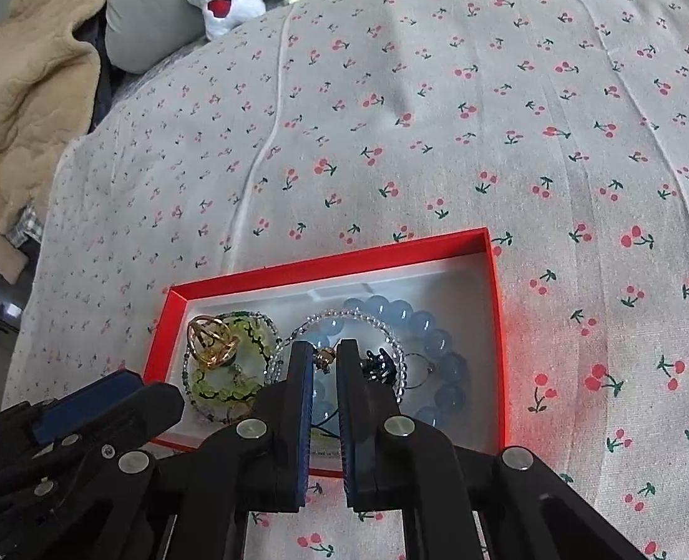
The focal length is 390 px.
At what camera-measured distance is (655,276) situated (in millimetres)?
142

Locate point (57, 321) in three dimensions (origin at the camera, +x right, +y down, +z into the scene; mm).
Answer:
(-344, 56, 367)

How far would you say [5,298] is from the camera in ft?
6.002

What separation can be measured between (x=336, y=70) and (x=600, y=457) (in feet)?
1.133

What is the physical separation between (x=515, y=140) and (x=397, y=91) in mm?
106

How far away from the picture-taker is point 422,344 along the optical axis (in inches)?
5.79

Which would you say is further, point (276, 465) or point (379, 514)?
point (379, 514)

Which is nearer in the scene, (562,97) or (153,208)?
(562,97)

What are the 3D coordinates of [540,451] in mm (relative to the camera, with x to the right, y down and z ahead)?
(84, 74, 137)

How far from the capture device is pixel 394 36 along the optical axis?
279 millimetres

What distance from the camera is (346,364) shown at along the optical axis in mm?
107

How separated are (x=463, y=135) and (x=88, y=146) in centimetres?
62.8

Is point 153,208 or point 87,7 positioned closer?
point 153,208

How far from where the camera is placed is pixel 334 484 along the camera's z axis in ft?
0.563

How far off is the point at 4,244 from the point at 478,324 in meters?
1.392

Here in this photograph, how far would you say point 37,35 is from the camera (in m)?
0.616

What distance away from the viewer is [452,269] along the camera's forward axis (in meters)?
0.155
